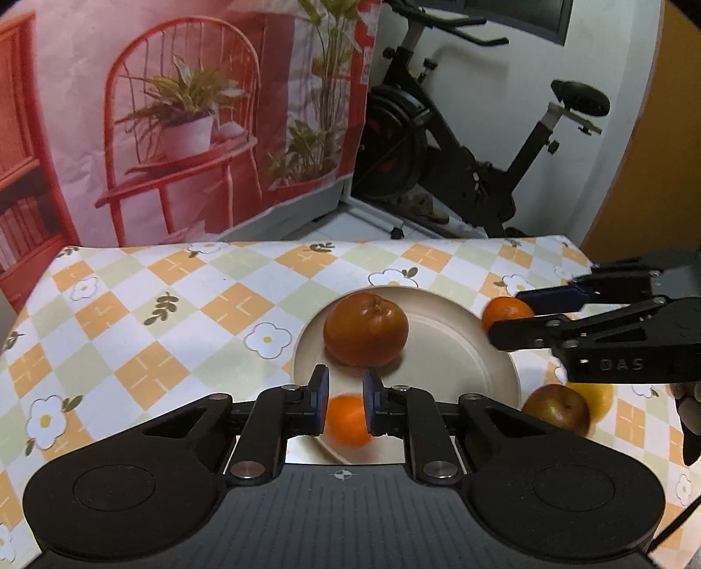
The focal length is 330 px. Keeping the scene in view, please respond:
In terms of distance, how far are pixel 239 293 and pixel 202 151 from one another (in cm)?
54.2

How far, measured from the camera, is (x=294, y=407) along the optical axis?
0.341 feet

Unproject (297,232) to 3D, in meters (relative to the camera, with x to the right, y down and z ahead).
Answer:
(-0.180, -0.253, 1.272)

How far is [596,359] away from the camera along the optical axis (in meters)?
0.112

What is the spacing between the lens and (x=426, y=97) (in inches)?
40.82

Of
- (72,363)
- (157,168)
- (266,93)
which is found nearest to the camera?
(72,363)

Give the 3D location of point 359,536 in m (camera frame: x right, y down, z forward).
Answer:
(0.003, 0.039, 0.043)

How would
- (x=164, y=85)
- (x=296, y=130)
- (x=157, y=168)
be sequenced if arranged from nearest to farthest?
(x=164, y=85), (x=157, y=168), (x=296, y=130)

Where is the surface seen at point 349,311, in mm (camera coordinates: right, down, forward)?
(5, 12, 258)

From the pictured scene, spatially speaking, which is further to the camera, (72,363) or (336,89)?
(336,89)

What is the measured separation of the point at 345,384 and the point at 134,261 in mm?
307

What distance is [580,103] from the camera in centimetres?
67.5

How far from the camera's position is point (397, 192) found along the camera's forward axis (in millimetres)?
1341

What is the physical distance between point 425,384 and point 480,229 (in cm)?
132.9

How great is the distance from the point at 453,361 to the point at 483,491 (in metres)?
0.261

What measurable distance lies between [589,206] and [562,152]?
259 millimetres

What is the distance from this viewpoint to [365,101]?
1070 millimetres

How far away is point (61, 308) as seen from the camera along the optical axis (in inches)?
11.07

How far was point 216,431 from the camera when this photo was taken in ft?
0.262

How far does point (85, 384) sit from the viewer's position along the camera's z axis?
22.7 cm

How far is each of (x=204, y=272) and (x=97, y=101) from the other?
0.456 meters

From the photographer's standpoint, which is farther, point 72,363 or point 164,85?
point 164,85

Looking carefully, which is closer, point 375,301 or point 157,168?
point 375,301
